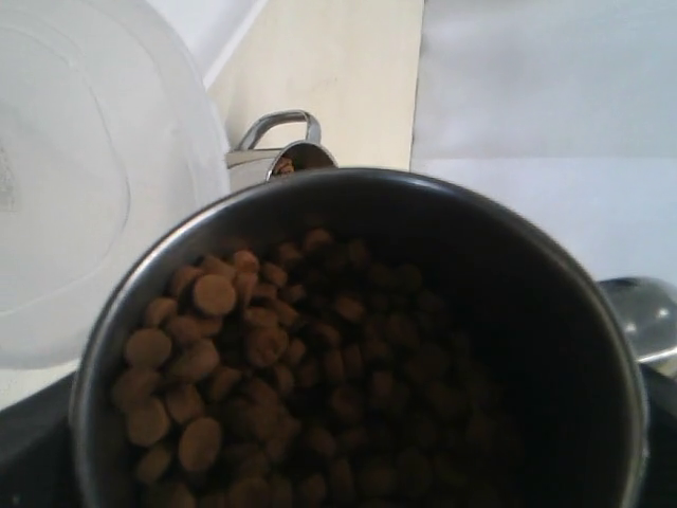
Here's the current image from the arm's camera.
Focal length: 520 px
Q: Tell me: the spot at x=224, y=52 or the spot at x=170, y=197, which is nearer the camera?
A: the spot at x=170, y=197
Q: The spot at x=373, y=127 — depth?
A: roughly 54.3 centimeters
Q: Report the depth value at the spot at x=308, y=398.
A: roughly 7.9 centimeters
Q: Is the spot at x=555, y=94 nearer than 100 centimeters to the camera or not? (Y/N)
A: Y
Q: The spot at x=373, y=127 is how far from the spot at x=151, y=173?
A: roughly 41.7 centimeters
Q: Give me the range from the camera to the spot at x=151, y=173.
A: roughly 14.7 centimeters
